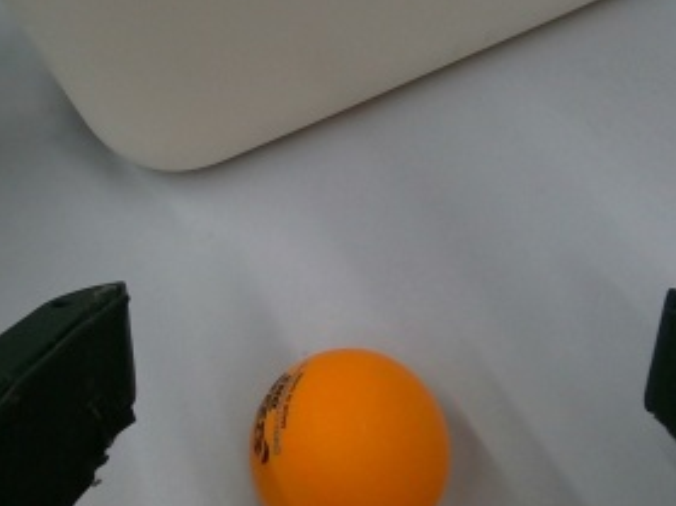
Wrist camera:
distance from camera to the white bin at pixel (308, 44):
15.3cm
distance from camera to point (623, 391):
12.9cm
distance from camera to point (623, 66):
19.4cm
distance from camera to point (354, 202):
17.0cm
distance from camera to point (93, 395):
6.4cm
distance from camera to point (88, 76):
14.0cm
